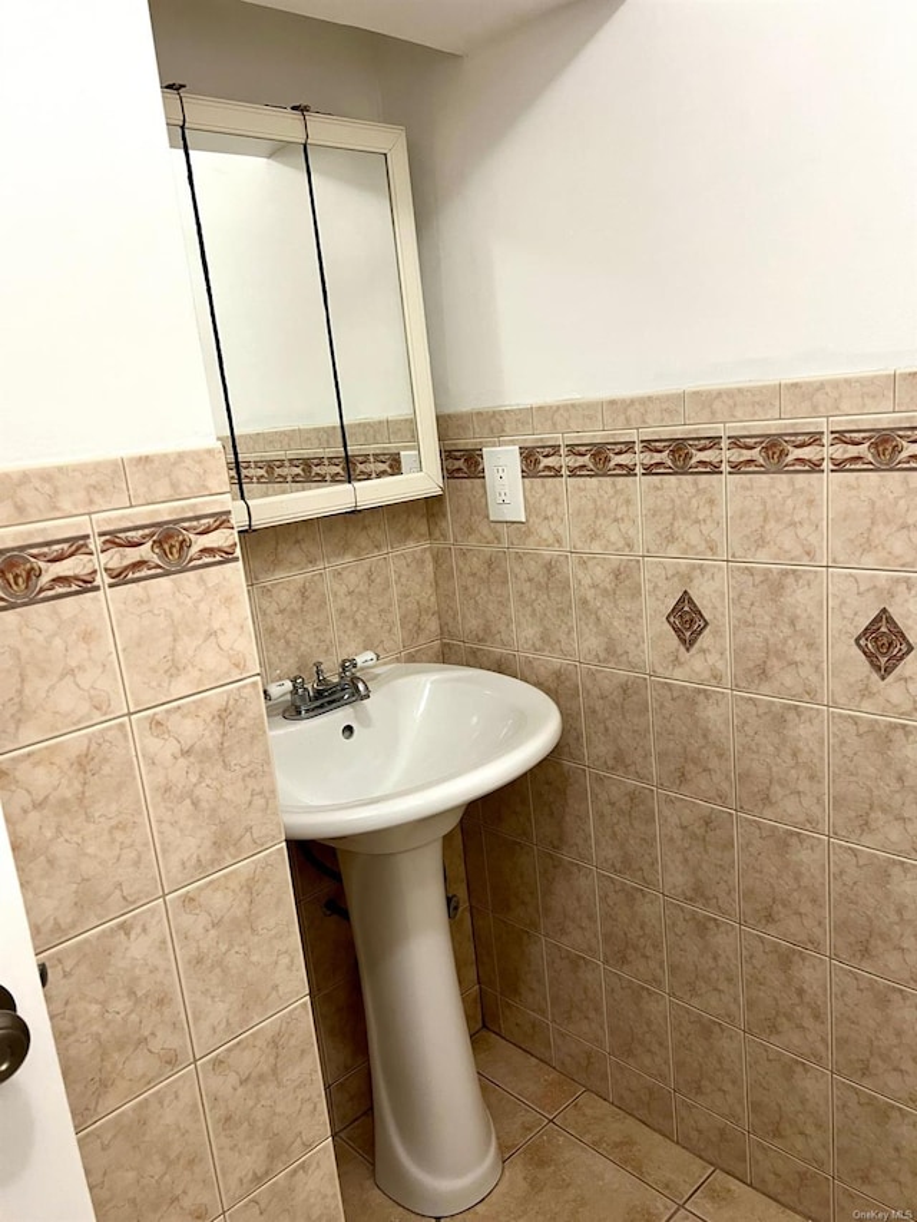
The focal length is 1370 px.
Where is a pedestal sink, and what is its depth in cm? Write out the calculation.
Position in the image: (401, 896)
Edge pixels: (401, 664), (427, 1214)
Size in pixels = √((427 − 401)² + (1214 − 664)²) = 551 px
Real size ≈ 81.2 cm
Depth = focal length × real size ÷ size in pixels = 1370 × 81.2 ÷ 551 = 201.9 cm
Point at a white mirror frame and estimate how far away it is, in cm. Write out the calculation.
Position in the image: (407, 274)
Edge pixels: (300, 115), (386, 502)
Size in pixels = √((386 − 300)² + (502 − 115)²) = 396 px
Real size ≈ 58.3 cm
Depth = focal length × real size ÷ size in pixels = 1370 × 58.3 ÷ 396 = 201.7 cm
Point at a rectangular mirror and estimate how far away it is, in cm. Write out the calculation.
Position in the image: (310, 305)
Edge pixels: (267, 108), (348, 507)
Size in pixels = √((348 − 267)² + (507 − 108)²) = 407 px
Real size ≈ 59.3 cm
Depth = focal length × real size ÷ size in pixels = 1370 × 59.3 ÷ 407 = 199.6 cm
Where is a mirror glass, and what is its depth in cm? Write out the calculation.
Position in the image: (262, 310)
Edge pixels: (231, 135), (294, 490)
Size in pixels = √((294 − 231)² + (490 − 135)²) = 361 px
Real size ≈ 51.2 cm
Depth = focal length × real size ÷ size in pixels = 1370 × 51.2 ÷ 361 = 194.3 cm
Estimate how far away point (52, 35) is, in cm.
134.1
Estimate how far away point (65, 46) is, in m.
1.35
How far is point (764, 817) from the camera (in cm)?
187.8
